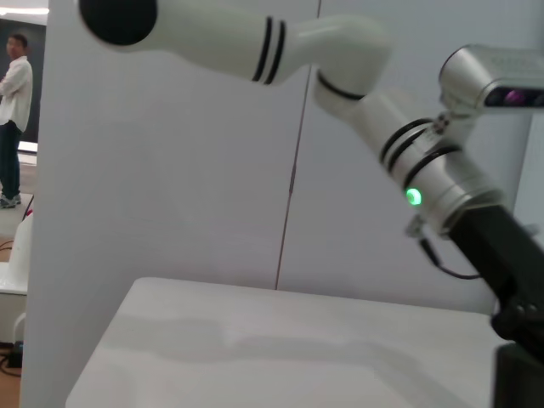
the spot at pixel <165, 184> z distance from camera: 76.6 cm.
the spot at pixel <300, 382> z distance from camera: 52.3 cm.
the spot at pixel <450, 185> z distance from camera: 43.7 cm.
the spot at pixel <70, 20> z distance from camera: 72.3 cm.
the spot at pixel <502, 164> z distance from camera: 82.1 cm.
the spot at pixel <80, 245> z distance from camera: 77.0 cm.
